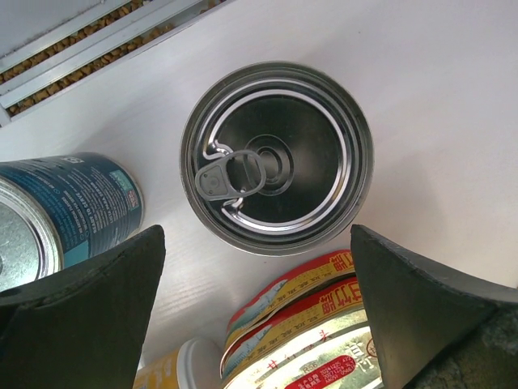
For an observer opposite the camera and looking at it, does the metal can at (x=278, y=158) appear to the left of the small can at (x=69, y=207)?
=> yes
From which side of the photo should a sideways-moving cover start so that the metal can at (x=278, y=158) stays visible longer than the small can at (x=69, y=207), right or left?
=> left
